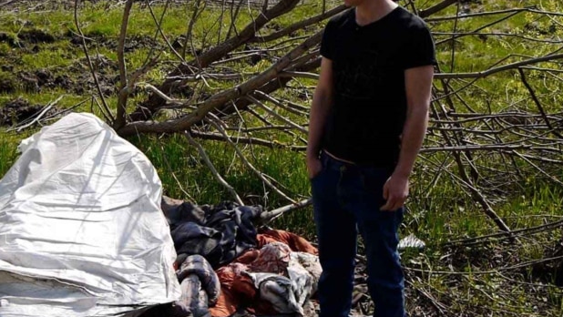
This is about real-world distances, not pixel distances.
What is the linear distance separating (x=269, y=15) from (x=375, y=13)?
2750 mm

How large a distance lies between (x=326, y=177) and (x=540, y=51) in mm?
3992

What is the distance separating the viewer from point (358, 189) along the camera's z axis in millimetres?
3098

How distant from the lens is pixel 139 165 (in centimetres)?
424

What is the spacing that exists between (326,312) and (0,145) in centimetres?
333

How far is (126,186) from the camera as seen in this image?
4.06 m

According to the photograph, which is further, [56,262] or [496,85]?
[496,85]

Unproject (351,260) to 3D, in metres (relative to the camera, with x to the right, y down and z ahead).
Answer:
(0.31, 0.45, 3.40)

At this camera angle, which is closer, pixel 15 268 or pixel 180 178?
pixel 15 268

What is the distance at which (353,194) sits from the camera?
10.2ft

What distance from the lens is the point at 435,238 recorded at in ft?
15.1

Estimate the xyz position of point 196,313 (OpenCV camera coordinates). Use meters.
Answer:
(-0.40, 0.72, 3.51)

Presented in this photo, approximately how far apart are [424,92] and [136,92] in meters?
4.82

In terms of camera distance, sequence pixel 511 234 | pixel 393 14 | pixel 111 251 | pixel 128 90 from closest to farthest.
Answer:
pixel 393 14
pixel 111 251
pixel 511 234
pixel 128 90

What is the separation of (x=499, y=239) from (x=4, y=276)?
2928 millimetres

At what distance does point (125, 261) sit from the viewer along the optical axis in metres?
3.49

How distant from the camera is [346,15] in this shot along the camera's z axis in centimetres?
324

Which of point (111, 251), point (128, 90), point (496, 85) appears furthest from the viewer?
point (496, 85)

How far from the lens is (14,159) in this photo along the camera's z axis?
5233 millimetres

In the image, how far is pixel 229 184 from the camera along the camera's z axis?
5224 mm

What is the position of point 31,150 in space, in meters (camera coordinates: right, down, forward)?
(-1.42, -0.04, 4.19)

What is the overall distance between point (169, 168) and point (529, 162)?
2.35 meters
